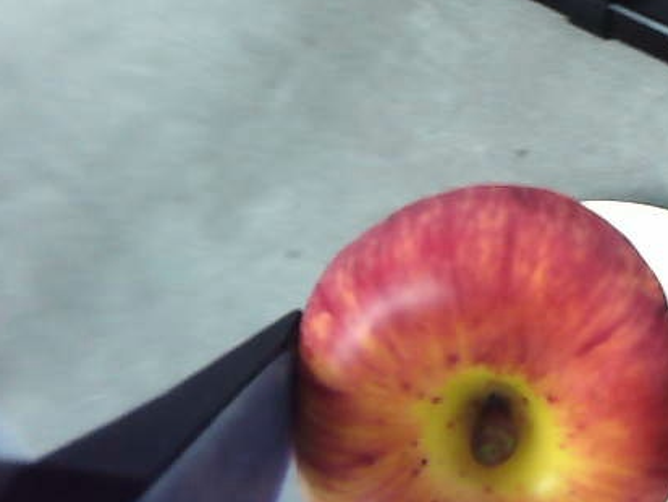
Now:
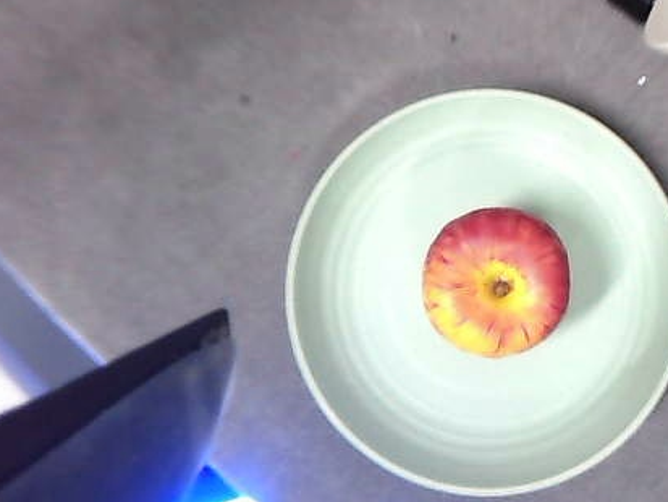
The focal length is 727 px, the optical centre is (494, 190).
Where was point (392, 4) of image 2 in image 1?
[451, 127]
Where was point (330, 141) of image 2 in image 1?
hidden
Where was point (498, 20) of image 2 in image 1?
[573, 127]
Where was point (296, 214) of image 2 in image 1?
hidden
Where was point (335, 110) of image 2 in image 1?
hidden
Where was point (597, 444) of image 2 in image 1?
out of view
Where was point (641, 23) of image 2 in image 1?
out of view
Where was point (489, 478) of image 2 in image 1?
out of view
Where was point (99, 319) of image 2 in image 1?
out of view
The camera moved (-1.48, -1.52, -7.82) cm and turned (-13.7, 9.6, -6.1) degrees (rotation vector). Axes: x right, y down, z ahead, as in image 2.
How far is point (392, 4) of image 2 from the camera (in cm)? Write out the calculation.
Match in image 1: (451, 127)
Lens distortion: small
With the camera's turn undone = (451, 127) rotated by (13.7, -9.6, 6.1) degrees = (338, -71)
Shift in y = -71 - 4 = -75 px
Pixels from centre = -71 - 190 = -261 px
Depth = (focal length × move down - pixels from centre × move ahead) / shift = (727 × (-1.52) - (-261) × (-7.82)) / (-75) = (-1105.04 - 2041.02) / (-75) = -3146.06 / (-75) = 41.9 cm
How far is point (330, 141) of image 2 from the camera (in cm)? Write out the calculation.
Match in image 1: hidden, so can't triangulate
Depth ≈ 40.6 cm
